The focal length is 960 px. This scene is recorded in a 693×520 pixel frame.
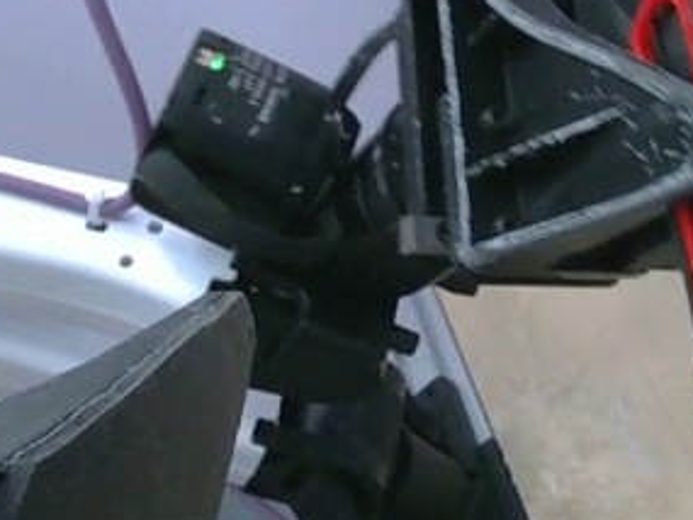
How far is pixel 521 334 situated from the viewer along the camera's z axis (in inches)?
24.43

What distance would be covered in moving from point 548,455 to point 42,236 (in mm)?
306

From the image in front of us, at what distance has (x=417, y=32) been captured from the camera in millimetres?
264

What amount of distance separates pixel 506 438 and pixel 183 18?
363mm

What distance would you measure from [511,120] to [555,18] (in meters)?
0.03

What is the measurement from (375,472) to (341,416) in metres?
0.03

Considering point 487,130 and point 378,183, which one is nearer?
point 487,130

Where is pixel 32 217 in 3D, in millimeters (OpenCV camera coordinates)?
(-118, -17, 387)

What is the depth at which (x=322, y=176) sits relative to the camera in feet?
1.06

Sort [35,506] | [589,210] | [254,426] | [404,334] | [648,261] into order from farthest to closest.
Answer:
[254,426]
[404,334]
[648,261]
[589,210]
[35,506]

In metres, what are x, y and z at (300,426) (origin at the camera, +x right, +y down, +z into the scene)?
(-0.020, 0.078, 0.469)

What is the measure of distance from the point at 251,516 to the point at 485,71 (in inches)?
21.41

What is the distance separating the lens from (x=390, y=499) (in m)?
0.51

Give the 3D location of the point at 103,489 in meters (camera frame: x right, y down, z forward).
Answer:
(-0.023, 0.022, 0.099)

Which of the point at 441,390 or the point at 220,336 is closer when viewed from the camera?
the point at 220,336

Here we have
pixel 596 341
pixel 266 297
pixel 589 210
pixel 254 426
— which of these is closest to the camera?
pixel 589 210

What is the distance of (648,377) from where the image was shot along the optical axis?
20.49 inches

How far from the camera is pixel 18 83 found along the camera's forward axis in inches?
27.44

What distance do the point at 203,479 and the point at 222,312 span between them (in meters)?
0.02

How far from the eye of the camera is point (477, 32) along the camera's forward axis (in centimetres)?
24.8

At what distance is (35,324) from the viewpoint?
429 mm

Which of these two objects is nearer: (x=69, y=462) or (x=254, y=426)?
(x=69, y=462)

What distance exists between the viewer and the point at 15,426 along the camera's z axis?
9.7 centimetres
